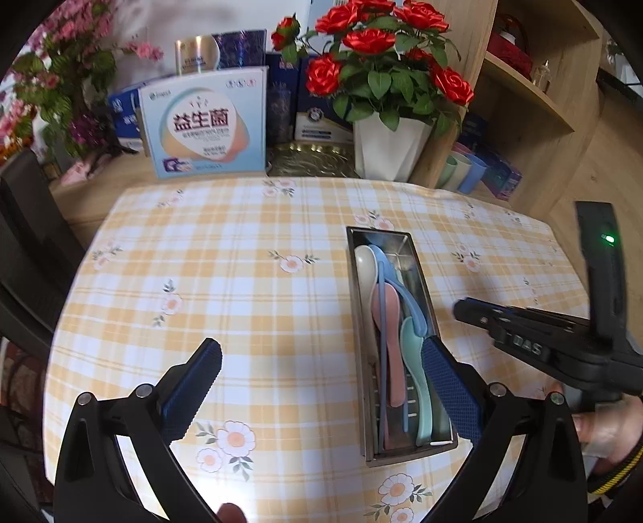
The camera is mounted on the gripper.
quick check: the slim blue stick at column 384, row 342 or the cream spoon at column 366, row 266 closer to cam? Tell me briefly. -> The slim blue stick is nearer.
distance camera the yellow checked tablecloth at column 241, row 282
Tell me briefly. -> Close to 304 mm.
Quick one: the printed box at column 205, row 125 nearer the lens than the pink spoon at column 392, row 322? (yes/no) -> No
Check whether the distance from the camera to the mint-green spoon at column 414, row 362 exceeds 100 mm. (yes/no) -> Yes
Can you tell how far pixel column 289, row 153 is from the camera? Tell me briefly. -> Approximately 584 mm.
